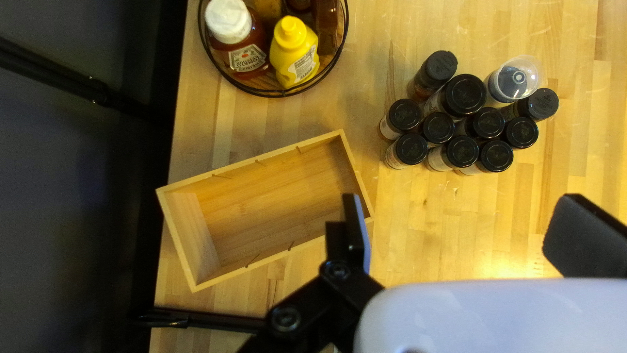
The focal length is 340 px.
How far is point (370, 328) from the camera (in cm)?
7.3
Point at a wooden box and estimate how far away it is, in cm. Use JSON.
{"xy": [249, 210], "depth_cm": 57.2}
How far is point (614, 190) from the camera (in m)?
0.56
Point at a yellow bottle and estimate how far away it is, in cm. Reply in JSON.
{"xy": [295, 60], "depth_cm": 45.2}
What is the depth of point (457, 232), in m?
0.57
